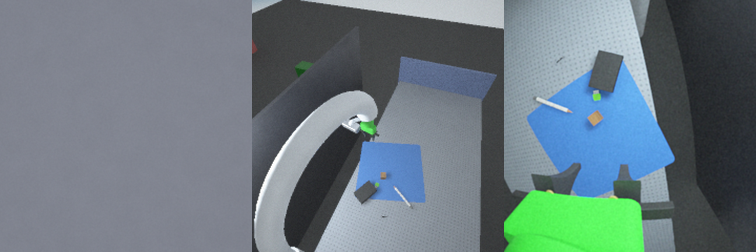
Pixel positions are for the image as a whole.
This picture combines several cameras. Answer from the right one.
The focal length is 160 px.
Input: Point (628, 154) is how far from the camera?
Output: It's about 0.445 meters away.
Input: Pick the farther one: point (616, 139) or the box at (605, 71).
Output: point (616, 139)
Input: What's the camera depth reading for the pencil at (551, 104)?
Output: 0.406 meters, roughly.
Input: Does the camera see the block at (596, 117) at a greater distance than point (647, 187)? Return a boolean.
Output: False
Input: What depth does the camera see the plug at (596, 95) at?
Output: About 0.401 meters.
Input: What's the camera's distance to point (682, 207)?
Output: Roughly 1.357 meters.
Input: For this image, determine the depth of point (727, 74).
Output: 0.539 meters or so.
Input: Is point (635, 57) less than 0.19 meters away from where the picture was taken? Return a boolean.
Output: False
